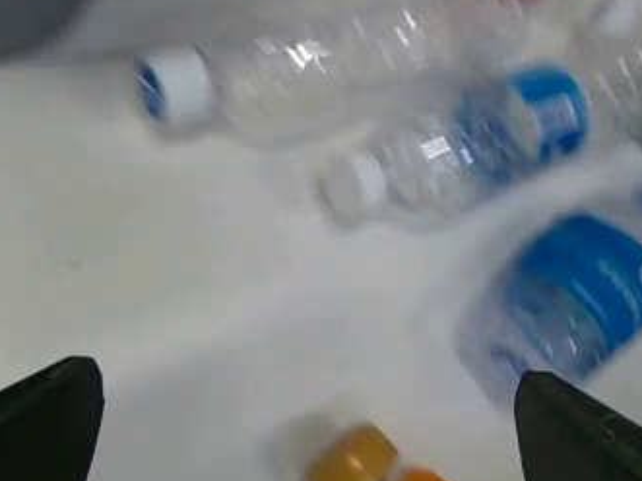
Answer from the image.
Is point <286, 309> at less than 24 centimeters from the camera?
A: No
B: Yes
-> A
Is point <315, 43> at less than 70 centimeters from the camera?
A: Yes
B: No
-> A
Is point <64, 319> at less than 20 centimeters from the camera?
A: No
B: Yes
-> A
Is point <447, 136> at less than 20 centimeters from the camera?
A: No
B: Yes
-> A
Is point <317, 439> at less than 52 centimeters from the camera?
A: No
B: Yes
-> B
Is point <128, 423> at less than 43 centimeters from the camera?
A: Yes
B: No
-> A
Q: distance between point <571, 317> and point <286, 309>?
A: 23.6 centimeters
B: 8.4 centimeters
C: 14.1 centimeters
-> C
